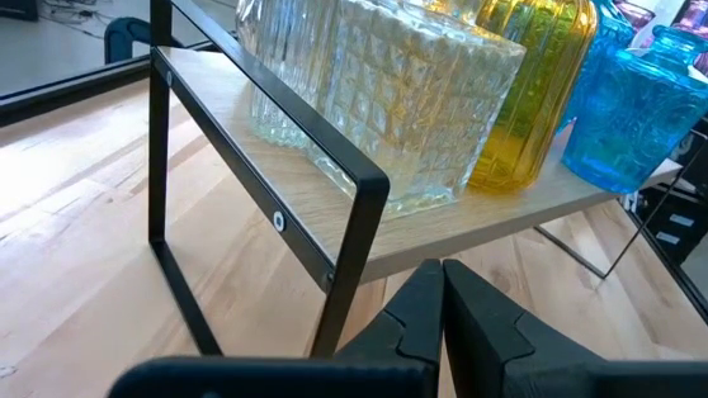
> Is the small teal vase @ (652, 95) more than 10 centimeters wide, edge to edge? True or false?
false
> So how far away from us is the small teal vase @ (652, 95) in this picture? [cm] Tell me briefly.
24.0 centimeters from the camera.
